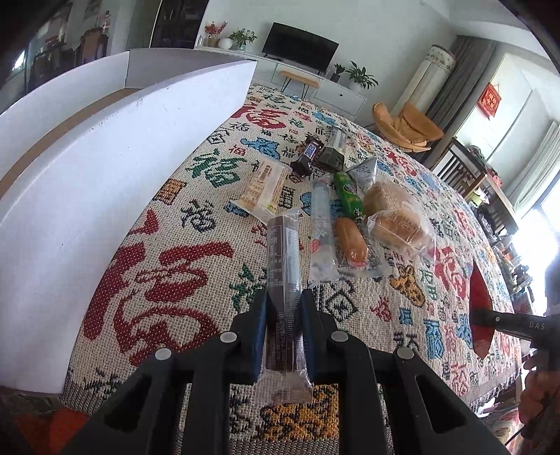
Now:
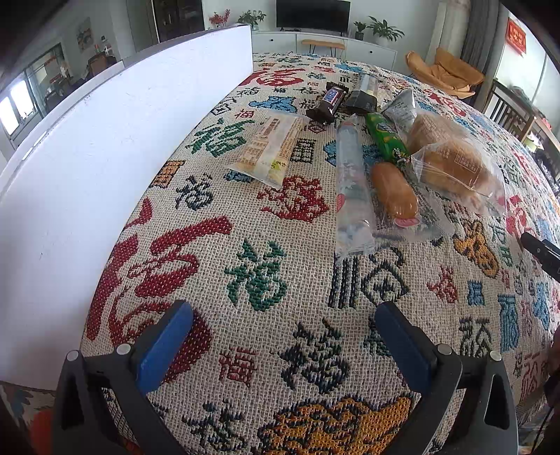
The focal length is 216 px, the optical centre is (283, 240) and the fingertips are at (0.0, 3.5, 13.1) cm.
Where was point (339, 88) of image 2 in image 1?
[316, 143]
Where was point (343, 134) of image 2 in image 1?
[318, 191]
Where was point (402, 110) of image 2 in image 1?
[364, 174]
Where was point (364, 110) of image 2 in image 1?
[334, 168]
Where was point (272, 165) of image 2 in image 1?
[267, 208]
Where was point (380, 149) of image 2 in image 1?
[343, 206]
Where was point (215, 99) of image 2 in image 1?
[212, 129]
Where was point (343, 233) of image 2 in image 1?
[316, 268]
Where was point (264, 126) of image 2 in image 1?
[259, 170]
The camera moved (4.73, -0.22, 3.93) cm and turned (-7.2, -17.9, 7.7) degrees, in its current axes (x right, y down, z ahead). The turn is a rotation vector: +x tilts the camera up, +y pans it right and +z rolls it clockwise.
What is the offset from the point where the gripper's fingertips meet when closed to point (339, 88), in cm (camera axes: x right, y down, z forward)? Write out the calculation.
In image 1: (316, 143)
Lens distortion: too large to triangulate
Estimated depth ≈ 22.4 cm
Right of the camera ≈ 7.3 cm
Down from the camera ≈ -20.0 cm
From the fingertips = (right, down, depth) − fingertips = (7.3, -20.0, 22.4) − (0.0, 3.5, 13.1) = (7.3, -23.5, 9.3) cm
Between the fingers? no
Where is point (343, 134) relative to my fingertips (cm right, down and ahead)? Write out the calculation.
In image 1: (318, 191)
Lens distortion: too large to triangulate
Estimated depth ≈ 16.5 cm
Right of the camera ≈ 5.2 cm
Down from the camera ≈ -9.2 cm
From the fingertips = (right, down, depth) − fingertips = (5.2, -9.2, 16.5) − (0.0, 3.5, 13.1) = (5.2, -12.7, 3.4) cm
Between the fingers? no
